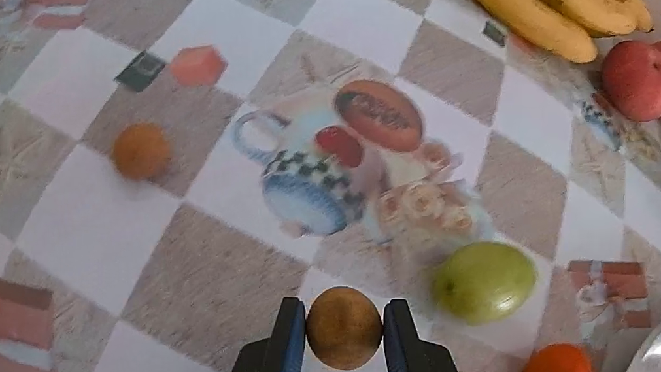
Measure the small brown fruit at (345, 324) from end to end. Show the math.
Real size ≈ 2.5 cm
Edges: (315, 355), (370, 300)
Size in pixels = √((370 − 315)² + (355 − 300)²) = 78 px
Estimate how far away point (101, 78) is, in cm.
18.4
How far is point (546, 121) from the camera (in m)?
0.25
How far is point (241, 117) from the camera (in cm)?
19.8
